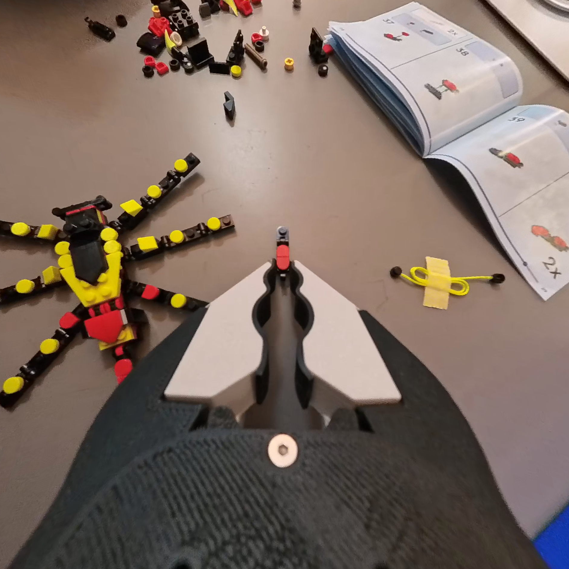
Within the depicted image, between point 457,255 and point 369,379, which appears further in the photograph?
point 457,255

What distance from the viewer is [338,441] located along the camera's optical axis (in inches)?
2.03

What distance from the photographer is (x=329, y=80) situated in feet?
0.64

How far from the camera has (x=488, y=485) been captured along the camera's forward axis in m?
0.05

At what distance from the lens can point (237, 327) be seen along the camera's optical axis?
0.09 m

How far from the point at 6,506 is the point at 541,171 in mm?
371

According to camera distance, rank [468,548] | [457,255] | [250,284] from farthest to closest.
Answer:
1. [457,255]
2. [250,284]
3. [468,548]

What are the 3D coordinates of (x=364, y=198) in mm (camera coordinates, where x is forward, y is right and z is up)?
(172, 57, 61)

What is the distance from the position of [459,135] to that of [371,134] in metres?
0.07

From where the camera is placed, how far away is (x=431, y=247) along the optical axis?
0.17 metres

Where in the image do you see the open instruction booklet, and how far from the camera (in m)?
[447, 89], 0.176 m

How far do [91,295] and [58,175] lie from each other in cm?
10.2

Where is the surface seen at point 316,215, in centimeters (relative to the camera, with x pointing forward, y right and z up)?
(16.7, 2.2, 4.8)

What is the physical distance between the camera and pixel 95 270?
0.13 meters

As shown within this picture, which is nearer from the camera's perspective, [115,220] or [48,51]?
[115,220]

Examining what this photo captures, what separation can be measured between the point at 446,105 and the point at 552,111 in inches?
3.18

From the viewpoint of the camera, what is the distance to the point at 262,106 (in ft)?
0.61

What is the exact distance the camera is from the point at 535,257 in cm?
16.6
